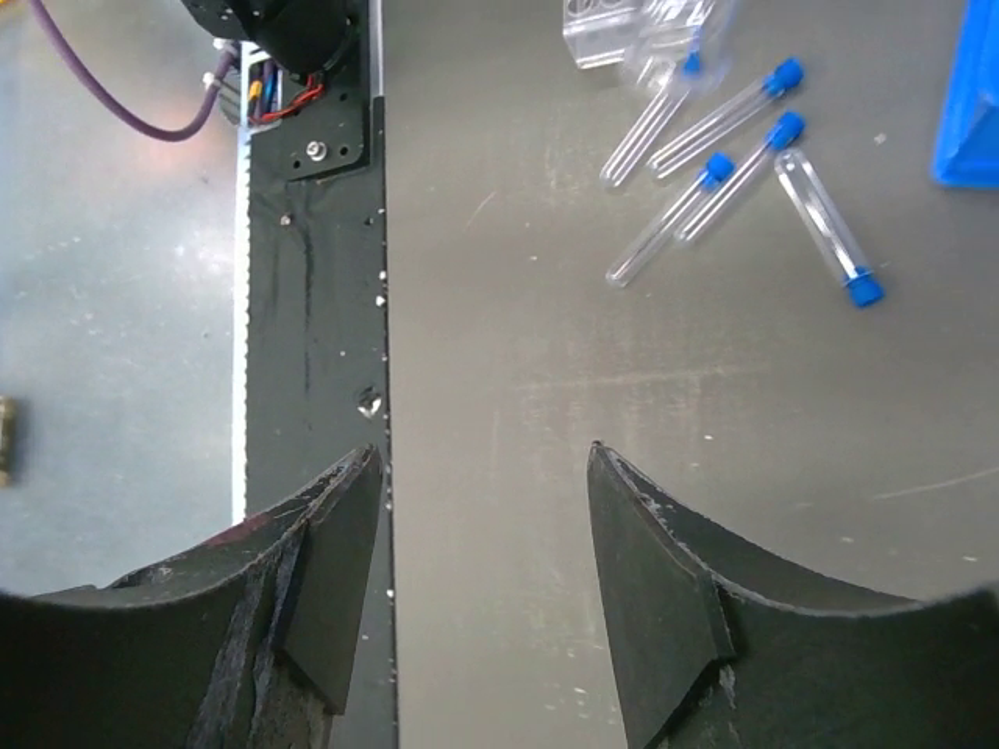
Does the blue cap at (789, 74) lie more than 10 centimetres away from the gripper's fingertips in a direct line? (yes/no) Yes.
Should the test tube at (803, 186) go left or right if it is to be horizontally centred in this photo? Left.
